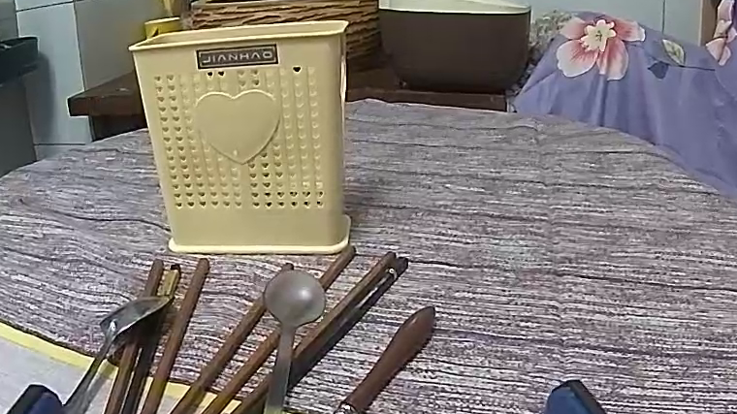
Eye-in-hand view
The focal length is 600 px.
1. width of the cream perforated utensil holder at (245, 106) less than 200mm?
yes
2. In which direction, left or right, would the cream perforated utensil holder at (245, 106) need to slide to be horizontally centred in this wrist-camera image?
right
